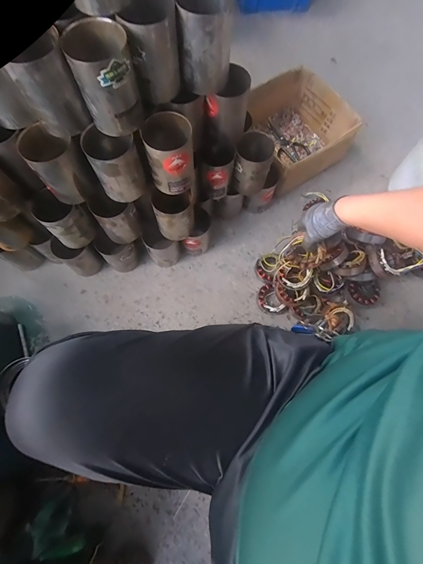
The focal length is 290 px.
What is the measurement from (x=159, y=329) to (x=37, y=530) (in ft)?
1.574

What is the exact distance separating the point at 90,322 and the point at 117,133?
0.500 m

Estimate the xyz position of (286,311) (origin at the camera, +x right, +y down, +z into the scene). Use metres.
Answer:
(0.210, 0.082, 0.816)

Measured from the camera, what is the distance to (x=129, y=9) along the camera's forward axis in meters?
0.455

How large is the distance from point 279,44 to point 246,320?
113.6 cm

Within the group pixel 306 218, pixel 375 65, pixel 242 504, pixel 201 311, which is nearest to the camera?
pixel 242 504

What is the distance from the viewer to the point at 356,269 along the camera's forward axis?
72.6cm

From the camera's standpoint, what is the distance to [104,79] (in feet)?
1.403

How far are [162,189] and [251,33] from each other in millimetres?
989

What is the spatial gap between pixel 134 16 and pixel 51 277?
651 mm

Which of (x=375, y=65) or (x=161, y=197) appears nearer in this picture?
(x=161, y=197)

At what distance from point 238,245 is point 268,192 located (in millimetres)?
175

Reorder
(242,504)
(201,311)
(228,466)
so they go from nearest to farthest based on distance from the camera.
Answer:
(242,504) → (228,466) → (201,311)

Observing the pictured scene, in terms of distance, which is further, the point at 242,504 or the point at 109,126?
the point at 109,126

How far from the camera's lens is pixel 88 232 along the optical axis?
70.2cm

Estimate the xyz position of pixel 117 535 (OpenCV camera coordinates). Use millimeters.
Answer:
(-206, 556, 644)

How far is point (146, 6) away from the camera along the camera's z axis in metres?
0.458

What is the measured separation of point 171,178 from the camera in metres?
0.589

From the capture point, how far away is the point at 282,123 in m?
1.012

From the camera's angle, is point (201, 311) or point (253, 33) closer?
point (201, 311)

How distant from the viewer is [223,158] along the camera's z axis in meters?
0.720

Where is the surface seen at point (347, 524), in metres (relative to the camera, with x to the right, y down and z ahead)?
(0.091, 0.162, 0.196)

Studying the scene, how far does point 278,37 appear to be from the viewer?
1168 mm
